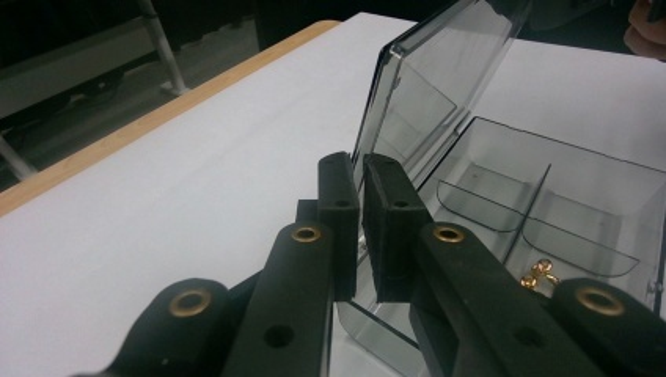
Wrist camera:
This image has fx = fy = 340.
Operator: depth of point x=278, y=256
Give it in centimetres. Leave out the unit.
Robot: 6.8
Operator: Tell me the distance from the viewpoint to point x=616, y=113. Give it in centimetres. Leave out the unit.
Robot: 32.7
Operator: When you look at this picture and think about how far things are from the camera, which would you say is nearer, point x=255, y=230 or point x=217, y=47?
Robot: point x=255, y=230
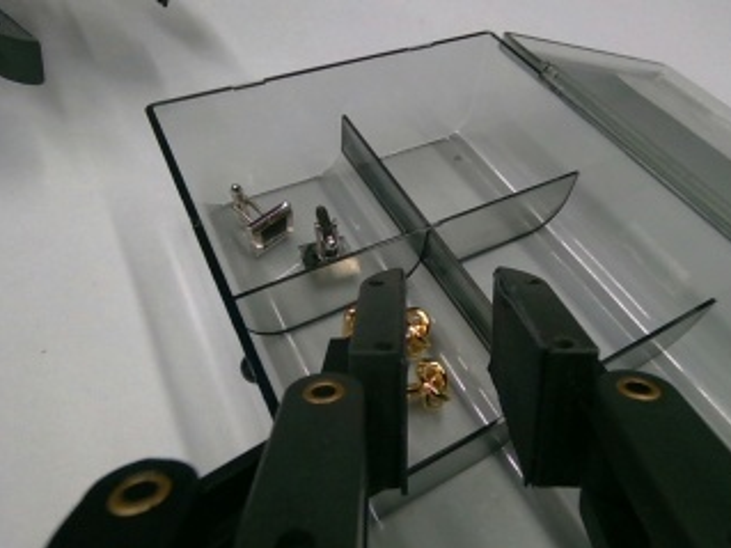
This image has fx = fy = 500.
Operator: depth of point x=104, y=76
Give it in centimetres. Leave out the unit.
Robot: 23.3
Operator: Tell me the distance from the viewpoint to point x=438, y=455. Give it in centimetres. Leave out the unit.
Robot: 10.5
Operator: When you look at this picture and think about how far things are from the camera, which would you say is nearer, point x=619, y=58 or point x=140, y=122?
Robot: point x=140, y=122
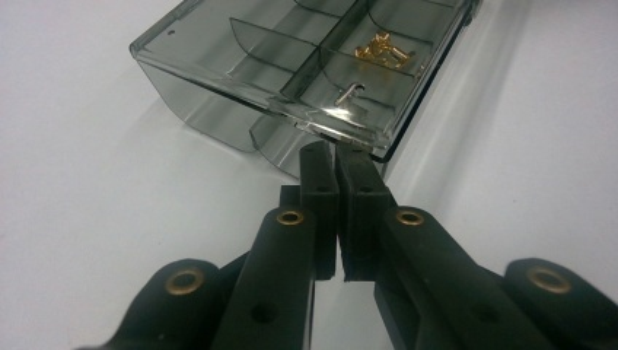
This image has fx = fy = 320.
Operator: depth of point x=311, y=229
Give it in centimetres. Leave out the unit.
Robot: 7.1
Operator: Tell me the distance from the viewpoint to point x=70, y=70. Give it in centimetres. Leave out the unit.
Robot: 21.1
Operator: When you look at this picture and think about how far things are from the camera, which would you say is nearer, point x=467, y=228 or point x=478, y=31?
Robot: point x=467, y=228
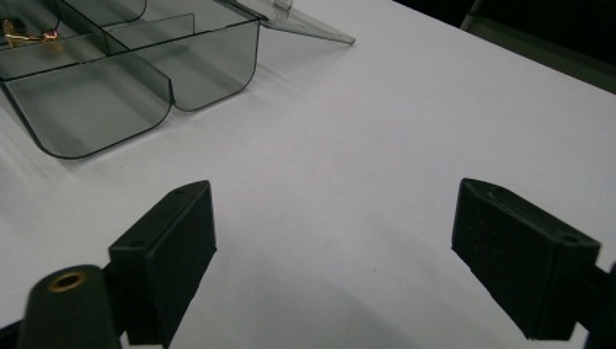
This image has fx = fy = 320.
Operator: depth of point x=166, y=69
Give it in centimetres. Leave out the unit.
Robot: 14.9
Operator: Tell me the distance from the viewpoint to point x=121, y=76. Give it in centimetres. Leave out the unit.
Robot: 13.4
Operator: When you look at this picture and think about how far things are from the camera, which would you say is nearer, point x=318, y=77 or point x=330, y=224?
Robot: point x=330, y=224
